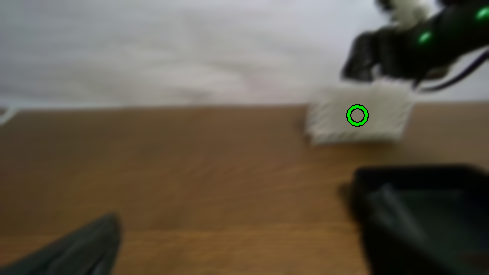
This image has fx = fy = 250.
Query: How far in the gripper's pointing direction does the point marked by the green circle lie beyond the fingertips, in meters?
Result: 0.360m
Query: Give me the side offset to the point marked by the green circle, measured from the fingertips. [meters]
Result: right: 0.192m
